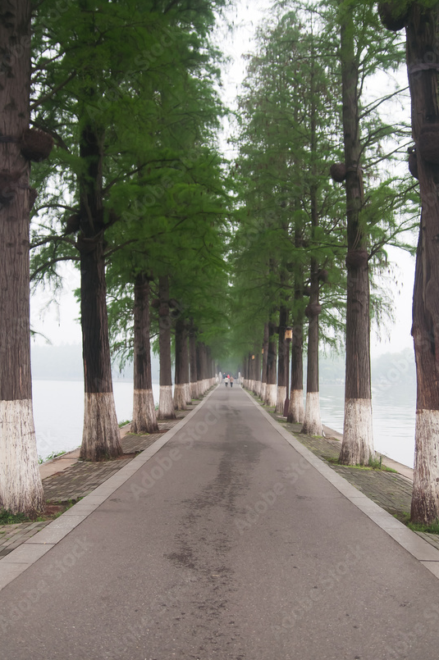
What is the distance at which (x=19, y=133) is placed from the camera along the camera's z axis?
813cm

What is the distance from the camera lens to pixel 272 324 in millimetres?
35390

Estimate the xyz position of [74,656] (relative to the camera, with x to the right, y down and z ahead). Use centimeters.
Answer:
(-92, 207, 355)

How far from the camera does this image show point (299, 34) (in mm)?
18909

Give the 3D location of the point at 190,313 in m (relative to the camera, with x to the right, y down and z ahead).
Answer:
(-1.40, -0.78, 27.88)

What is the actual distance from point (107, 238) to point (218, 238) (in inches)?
119

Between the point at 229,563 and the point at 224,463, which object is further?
the point at 224,463

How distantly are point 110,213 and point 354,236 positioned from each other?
5524 millimetres

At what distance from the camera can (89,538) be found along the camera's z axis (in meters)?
6.21

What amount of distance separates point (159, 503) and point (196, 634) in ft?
13.3

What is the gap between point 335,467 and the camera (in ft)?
38.8

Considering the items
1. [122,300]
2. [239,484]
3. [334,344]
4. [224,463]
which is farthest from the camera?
[334,344]

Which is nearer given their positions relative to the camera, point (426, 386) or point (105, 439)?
point (426, 386)

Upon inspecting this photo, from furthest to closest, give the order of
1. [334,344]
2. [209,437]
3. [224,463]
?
[334,344], [209,437], [224,463]

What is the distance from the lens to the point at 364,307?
13062 mm

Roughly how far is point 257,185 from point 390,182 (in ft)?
27.8

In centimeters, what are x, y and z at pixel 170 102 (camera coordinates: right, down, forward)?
(-110, -508, 1296)

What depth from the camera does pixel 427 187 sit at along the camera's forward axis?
25.3 ft

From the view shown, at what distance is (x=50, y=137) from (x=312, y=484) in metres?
6.86

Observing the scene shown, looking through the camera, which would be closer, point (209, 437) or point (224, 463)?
point (224, 463)

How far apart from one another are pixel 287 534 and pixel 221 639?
9.14 ft

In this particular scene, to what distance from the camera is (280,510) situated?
7.69 m

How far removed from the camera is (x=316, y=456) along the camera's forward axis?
1322 cm
